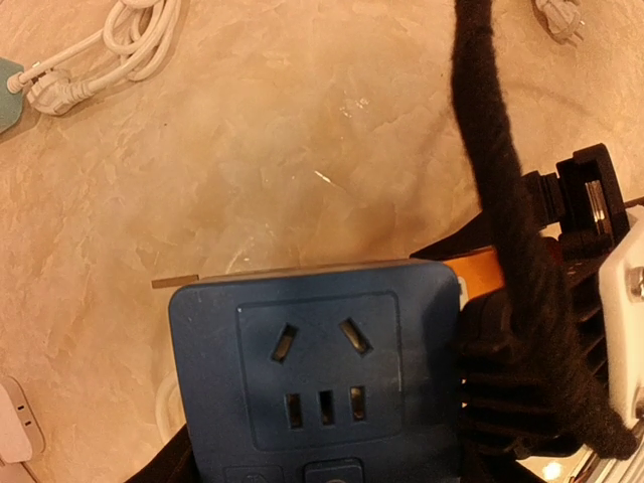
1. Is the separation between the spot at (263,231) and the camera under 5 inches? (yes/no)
no
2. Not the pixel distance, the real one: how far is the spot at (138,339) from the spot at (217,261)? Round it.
3 inches
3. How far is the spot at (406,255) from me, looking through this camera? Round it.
8 inches
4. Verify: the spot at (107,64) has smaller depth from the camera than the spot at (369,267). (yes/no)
no
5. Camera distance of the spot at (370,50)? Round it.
8 inches
